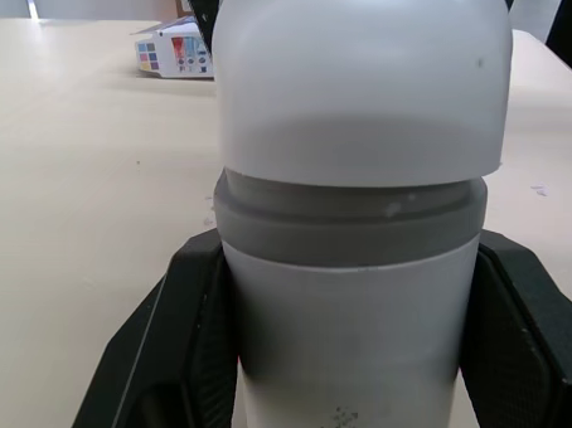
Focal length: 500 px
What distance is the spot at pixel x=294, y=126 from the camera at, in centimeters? Close to 6.1 cm.
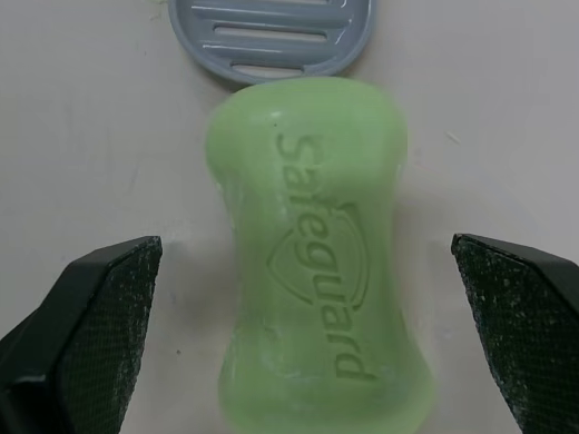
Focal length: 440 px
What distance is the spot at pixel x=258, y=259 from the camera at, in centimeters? Close to 9.3 cm.
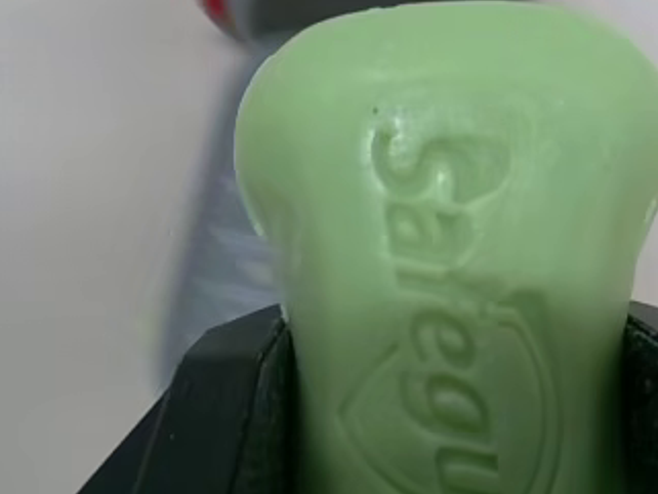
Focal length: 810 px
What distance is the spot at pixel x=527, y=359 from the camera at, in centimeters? Close to 7.6 cm.
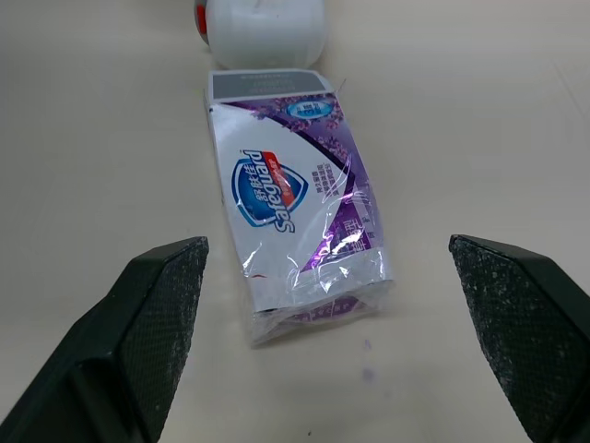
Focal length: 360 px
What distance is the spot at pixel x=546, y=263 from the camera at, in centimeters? Close to 7.3 cm.
